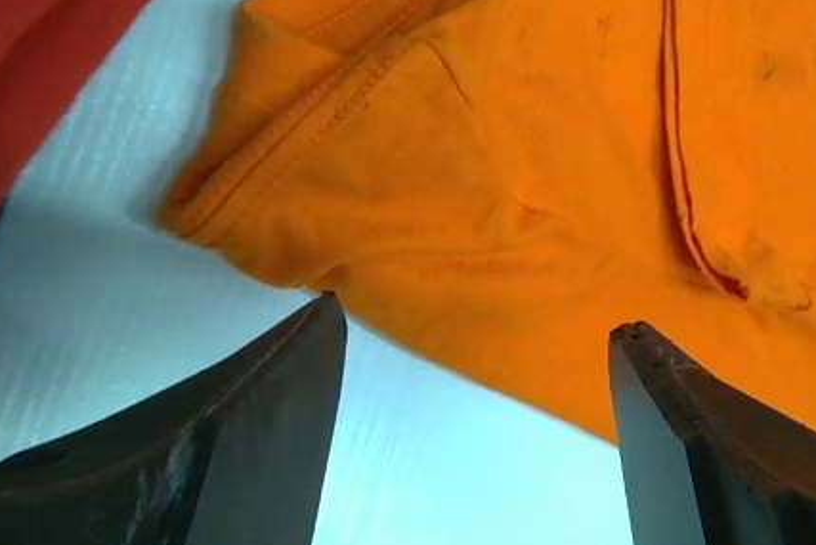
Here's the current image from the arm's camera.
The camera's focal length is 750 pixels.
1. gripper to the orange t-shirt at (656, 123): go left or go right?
The orange t-shirt at (656, 123)? right.
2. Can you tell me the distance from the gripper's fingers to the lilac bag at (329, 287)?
I don't see the lilac bag anywhere in the frame.
